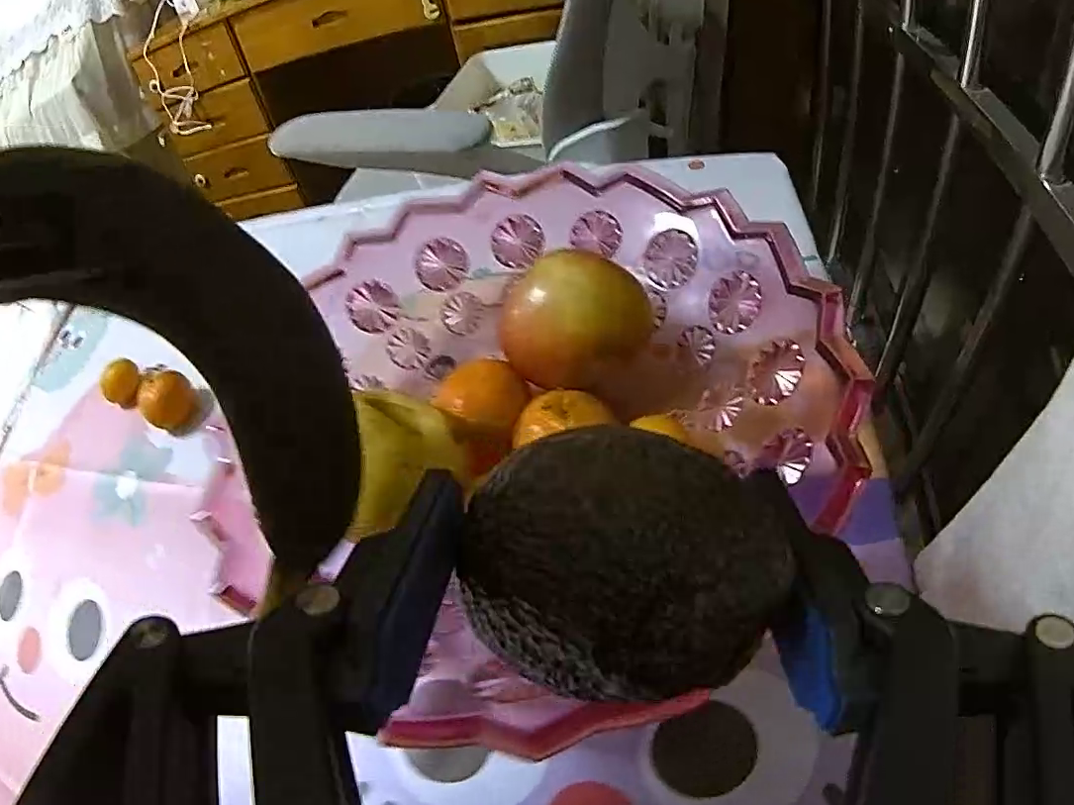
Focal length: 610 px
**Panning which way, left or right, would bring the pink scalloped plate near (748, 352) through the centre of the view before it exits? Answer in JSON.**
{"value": "right"}

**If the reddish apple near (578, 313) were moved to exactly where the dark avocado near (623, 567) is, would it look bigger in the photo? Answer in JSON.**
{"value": "yes"}

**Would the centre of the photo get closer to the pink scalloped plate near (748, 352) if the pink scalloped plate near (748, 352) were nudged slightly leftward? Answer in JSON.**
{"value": "yes"}

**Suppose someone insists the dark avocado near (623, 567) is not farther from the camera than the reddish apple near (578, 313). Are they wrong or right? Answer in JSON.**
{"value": "right"}

